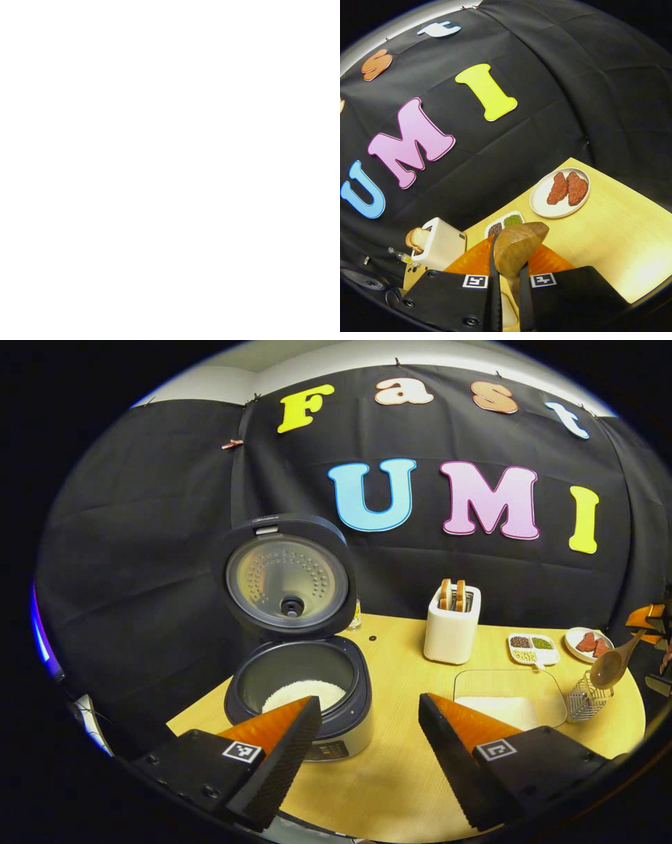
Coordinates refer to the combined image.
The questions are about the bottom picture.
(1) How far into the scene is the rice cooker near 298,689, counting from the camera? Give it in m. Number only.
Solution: 0.413
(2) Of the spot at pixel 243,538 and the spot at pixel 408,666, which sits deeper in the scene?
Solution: spot at pixel 408,666
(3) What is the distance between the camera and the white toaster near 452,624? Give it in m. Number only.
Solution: 0.451
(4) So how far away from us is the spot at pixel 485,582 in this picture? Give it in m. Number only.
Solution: 0.649
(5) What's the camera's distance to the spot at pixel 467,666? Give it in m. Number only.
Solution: 0.469
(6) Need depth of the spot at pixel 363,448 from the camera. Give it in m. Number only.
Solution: 0.678
